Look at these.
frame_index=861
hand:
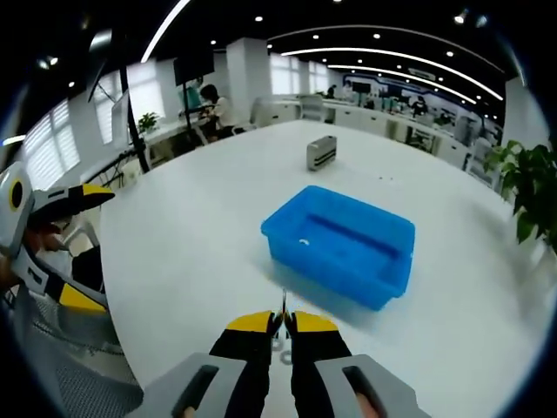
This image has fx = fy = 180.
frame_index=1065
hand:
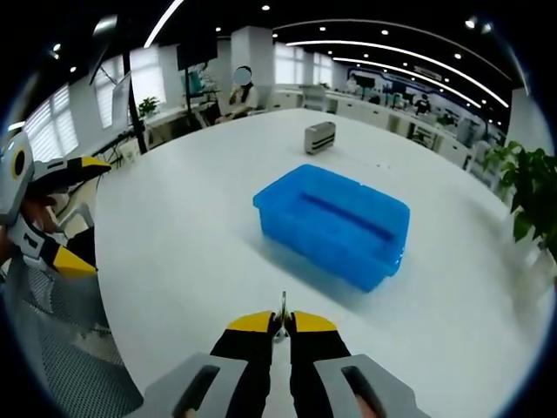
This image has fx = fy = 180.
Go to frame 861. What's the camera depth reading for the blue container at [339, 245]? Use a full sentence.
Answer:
The blue container at [339, 245] is at a depth of 0.25m.
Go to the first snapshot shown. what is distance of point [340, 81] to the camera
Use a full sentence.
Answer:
Judging by eye, point [340, 81] is 4.79m from the camera.
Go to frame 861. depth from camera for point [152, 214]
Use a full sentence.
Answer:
Point [152, 214] appears at a camera distance of 0.33m.
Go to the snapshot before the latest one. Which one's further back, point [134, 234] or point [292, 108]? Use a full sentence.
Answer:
Of point [134, 234] and point [292, 108], the one sitting further away is point [292, 108].
